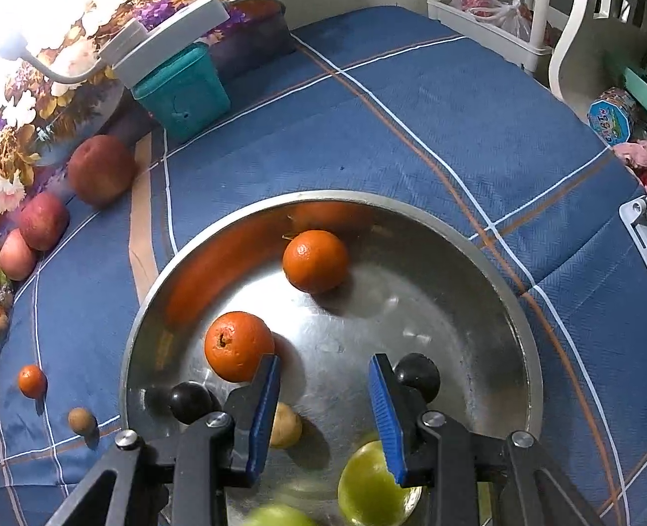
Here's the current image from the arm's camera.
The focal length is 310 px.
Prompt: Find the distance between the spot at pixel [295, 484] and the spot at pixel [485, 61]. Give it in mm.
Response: Somewhere around 424 millimeters.

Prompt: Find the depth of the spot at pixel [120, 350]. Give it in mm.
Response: About 196 millimeters.

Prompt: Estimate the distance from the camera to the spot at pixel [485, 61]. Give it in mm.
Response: That's 254 millimeters.

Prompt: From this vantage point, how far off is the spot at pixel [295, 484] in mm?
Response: The camera is 140 millimeters from the spot at pixel [295, 484].

